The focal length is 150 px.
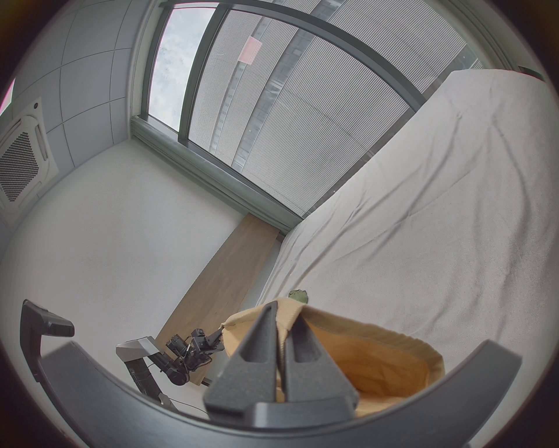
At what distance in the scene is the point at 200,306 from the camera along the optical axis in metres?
0.913

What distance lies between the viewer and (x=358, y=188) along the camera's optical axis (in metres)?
0.782

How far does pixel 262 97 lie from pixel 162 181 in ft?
4.293

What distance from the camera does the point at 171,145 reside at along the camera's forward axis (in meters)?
1.287

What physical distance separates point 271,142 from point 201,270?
1207 millimetres

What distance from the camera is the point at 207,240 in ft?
4.191

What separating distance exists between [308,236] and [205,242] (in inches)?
35.01

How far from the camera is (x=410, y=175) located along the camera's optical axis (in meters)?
0.431

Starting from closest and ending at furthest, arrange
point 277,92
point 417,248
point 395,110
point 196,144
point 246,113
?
1. point 417,248
2. point 395,110
3. point 277,92
4. point 246,113
5. point 196,144

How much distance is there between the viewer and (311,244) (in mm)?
903

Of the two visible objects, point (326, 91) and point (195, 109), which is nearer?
point (326, 91)

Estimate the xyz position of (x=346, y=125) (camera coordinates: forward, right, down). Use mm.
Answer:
(907, 488, -707)

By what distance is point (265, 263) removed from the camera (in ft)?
4.581

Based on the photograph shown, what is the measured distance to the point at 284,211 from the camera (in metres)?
1.449

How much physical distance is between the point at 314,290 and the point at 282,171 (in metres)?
1.059

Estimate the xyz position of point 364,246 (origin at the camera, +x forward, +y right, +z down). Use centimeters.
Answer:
(48.0, 29.9, 7.8)

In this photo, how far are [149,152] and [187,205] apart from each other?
1.050 metres

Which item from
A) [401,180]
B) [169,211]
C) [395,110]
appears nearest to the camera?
[401,180]

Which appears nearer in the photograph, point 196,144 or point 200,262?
point 200,262

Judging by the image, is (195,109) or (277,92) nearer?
(277,92)

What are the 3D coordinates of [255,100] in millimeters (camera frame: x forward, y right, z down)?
(993, -184, -987)

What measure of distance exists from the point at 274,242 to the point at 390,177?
1.258 metres

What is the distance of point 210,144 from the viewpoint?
139.8cm
